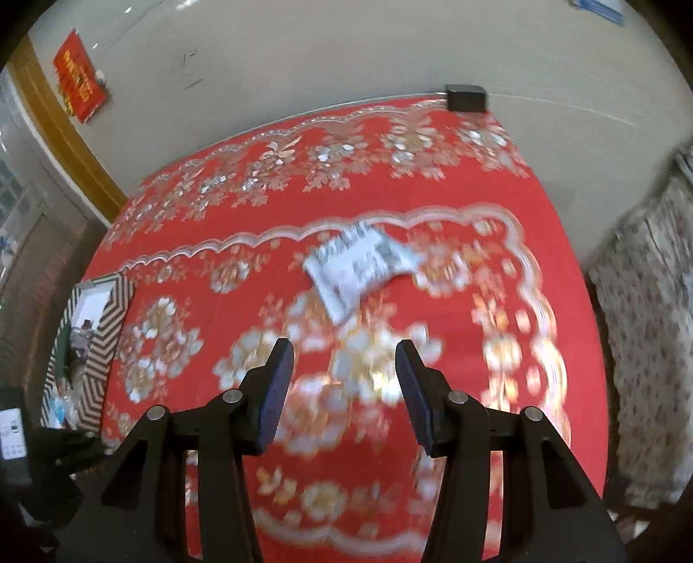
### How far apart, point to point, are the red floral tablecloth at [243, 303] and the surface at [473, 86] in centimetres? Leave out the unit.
45

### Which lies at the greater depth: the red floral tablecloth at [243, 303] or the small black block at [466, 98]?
small black block

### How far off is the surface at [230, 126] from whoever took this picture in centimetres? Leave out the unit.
47

